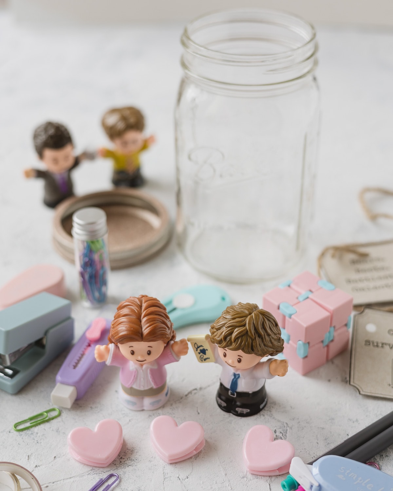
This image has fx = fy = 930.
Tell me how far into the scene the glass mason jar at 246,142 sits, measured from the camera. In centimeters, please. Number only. 62.2
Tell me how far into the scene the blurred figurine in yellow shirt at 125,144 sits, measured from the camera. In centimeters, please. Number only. 68.9
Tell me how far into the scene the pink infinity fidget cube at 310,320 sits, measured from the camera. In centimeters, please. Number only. 53.6
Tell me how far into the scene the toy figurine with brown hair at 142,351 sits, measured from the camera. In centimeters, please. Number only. 50.5
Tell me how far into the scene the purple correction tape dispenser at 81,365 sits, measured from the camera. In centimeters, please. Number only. 54.4
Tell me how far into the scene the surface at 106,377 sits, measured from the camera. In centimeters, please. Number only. 55.6
